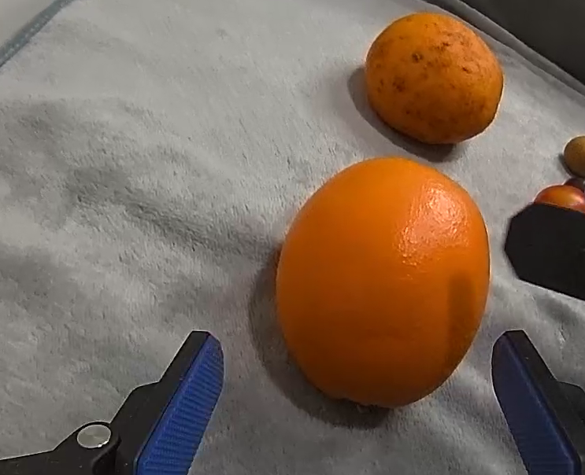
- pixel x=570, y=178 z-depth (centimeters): 25
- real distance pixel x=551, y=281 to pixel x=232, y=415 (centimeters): 10
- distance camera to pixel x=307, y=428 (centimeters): 14
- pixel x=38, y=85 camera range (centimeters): 19
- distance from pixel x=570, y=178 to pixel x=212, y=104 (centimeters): 20
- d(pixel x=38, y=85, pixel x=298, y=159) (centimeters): 12
